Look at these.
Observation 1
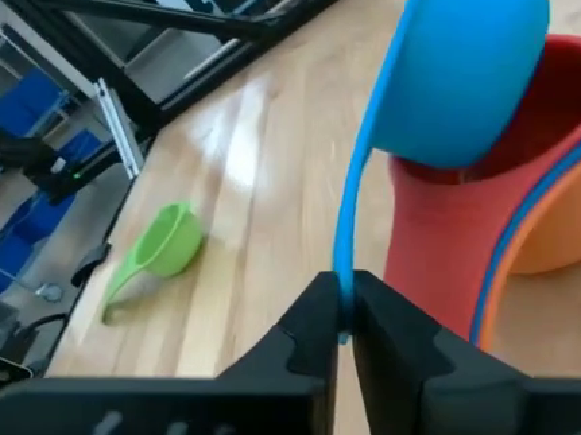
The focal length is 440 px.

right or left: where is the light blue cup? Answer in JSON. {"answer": "right"}
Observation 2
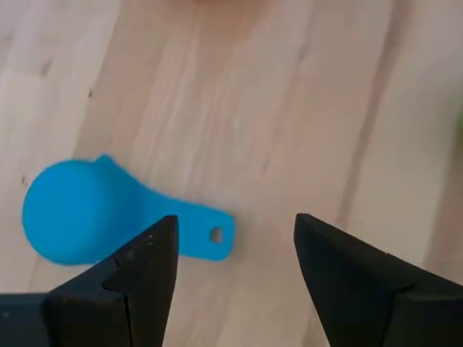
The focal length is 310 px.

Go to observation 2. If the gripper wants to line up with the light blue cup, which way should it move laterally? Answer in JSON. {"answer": "left"}
